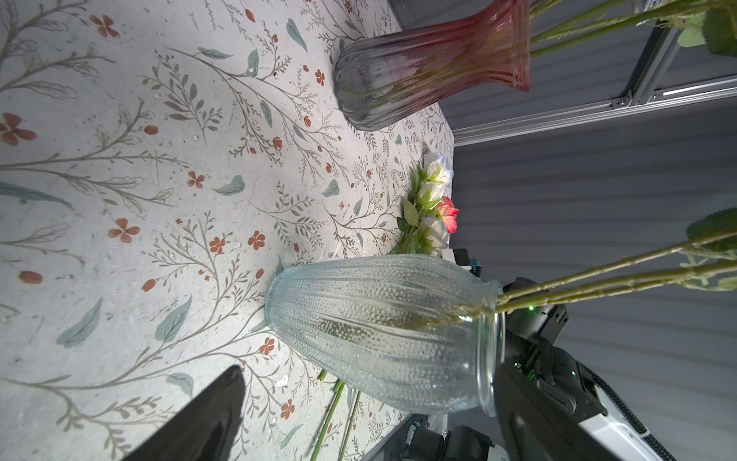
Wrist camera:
What distance is point (644, 370) from the camera at? Relative to the camera, point (644, 370) sits at a depth of 57.5 cm.
Can you see whether point (464, 22) or point (133, 32) is farther from the camera? Comparing point (464, 22) with point (133, 32), the object at greater depth is point (464, 22).
camera to point (288, 276) distance pls Point (288, 276) lies at roughly 24.2 cm from the camera.
What is the direct line distance between point (424, 354) and point (288, 276)? The distance from point (424, 354) to point (288, 276) is 14.5 cm.
Can you tell if point (636, 247) is closer to the camera than point (280, 275)? Yes or no? no
